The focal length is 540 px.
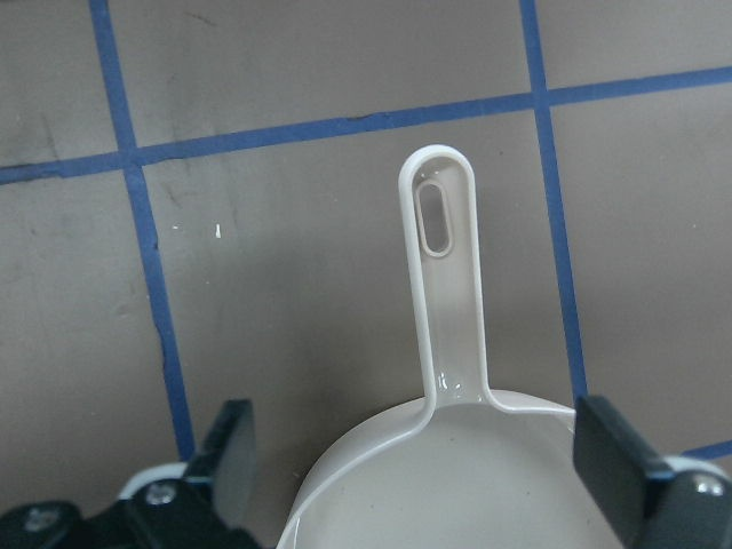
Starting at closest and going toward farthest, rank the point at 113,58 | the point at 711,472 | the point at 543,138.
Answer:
the point at 711,472, the point at 113,58, the point at 543,138

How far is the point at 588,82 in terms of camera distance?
0.322 meters

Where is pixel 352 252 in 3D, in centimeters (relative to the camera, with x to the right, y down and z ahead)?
(-1.3, -1.2, 31.1)

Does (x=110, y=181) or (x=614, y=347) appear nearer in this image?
(x=110, y=181)

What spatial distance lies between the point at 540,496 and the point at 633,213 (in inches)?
7.26

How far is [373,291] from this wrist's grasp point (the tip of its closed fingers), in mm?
158

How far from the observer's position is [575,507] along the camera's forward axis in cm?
33.1

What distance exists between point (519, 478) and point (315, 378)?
14.0cm

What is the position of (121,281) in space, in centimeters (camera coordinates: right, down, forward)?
(-14.1, 0.5, 29.6)

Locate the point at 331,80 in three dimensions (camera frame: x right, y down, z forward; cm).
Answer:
(-2.5, -11.0, 30.4)

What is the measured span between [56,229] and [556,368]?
0.300m

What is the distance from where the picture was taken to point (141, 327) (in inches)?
11.78

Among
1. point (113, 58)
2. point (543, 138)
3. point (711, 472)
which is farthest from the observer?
point (543, 138)

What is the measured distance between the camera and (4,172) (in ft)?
0.937

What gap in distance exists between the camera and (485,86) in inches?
12.38

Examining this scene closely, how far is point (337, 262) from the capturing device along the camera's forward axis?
0.311m

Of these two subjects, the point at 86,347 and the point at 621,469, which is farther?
the point at 86,347

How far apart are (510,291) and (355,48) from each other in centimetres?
16.9

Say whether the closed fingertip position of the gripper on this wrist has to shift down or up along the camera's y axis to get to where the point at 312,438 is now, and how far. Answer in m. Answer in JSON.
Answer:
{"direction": "down", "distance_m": 0.059}

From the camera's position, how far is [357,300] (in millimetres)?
313

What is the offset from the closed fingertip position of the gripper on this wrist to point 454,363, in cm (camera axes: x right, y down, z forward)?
(3.2, 1.0, 13.0)

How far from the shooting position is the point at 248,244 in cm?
30.4

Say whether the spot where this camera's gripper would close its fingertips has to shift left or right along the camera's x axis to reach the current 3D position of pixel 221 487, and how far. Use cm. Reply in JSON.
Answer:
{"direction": "left", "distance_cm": 4.4}

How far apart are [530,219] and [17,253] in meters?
0.290

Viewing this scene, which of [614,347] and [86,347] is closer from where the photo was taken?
[86,347]

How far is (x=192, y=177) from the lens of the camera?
0.298 metres

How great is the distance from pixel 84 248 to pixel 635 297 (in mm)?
327
